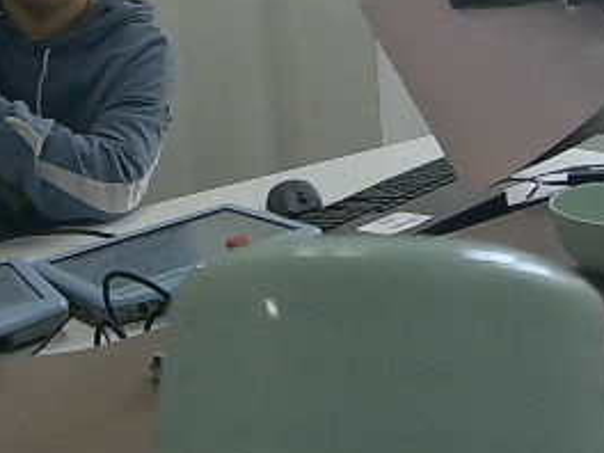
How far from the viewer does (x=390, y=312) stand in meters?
0.160

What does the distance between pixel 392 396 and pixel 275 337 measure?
0.064 ft

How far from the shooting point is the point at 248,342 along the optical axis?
0.164 meters

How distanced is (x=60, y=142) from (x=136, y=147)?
138 millimetres

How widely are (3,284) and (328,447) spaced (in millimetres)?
1101

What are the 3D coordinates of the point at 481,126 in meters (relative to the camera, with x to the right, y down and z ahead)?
(0.059, -0.032, 0.347)

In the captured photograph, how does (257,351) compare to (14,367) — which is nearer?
(257,351)

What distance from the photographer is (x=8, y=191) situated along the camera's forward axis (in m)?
1.446

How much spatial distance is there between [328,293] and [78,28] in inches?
56.07

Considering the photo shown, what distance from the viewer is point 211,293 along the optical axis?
0.558 feet

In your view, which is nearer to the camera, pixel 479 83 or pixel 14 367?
pixel 479 83

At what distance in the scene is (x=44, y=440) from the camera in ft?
2.190

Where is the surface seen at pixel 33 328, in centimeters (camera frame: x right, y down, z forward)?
(-27.3, 10.3, 109.7)

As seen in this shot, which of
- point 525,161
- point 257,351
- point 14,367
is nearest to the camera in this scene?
point 257,351

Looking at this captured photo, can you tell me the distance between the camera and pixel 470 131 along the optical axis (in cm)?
35.0

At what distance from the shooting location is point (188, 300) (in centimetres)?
17.3

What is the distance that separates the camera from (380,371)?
158mm

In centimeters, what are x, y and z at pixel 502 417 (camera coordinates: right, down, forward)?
(2.9, 2.7, 15.8)

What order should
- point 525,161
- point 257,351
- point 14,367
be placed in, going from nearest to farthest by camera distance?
point 257,351, point 525,161, point 14,367

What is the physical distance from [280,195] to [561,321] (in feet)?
4.386

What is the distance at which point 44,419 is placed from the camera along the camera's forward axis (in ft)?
2.280

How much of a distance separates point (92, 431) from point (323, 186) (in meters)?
0.952

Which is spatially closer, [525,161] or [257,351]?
[257,351]
